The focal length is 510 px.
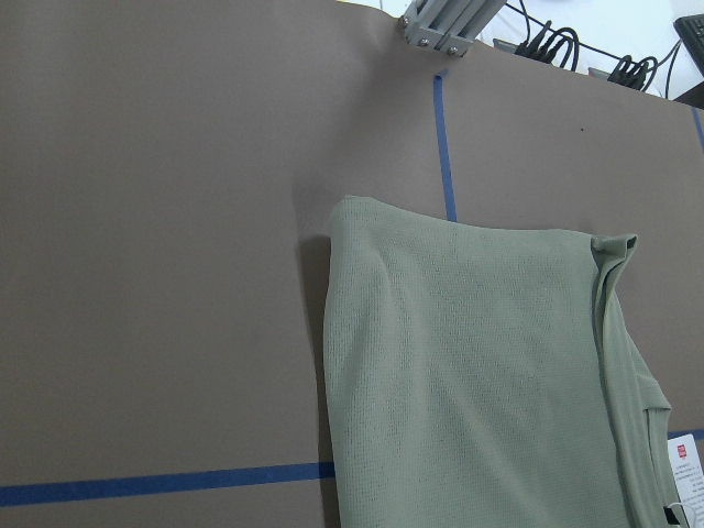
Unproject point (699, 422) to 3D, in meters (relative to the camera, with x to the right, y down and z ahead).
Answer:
(0.335, 0.151, 0.492)

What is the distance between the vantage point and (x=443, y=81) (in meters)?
0.496

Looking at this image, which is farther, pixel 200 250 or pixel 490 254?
pixel 490 254

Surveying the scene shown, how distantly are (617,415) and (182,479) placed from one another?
1.177 feet

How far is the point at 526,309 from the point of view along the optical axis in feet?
1.470

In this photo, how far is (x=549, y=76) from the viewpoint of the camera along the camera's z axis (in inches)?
22.21

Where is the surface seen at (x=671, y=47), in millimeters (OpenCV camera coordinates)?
(533, -367, 850)

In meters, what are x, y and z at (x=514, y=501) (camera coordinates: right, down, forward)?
(0.121, 0.175, 0.383)

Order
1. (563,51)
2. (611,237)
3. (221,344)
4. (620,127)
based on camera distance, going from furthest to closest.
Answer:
(563,51) > (620,127) > (611,237) > (221,344)

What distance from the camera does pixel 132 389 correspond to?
308mm

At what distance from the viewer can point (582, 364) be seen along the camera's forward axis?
0.453 meters

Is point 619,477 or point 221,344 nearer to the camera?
point 221,344

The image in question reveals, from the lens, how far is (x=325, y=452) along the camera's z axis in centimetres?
34.2

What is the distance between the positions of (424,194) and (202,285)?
0.673 feet

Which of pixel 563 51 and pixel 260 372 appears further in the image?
pixel 563 51

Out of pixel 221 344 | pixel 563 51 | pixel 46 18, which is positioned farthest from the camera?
pixel 563 51

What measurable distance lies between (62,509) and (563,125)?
0.549 m

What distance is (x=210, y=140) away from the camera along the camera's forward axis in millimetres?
380

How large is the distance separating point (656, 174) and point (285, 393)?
0.501 m

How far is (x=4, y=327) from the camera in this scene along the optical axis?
293 millimetres

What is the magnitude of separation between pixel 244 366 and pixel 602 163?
0.442 meters

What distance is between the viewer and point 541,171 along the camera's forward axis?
51.3 centimetres

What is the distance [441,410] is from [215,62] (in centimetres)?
32.1
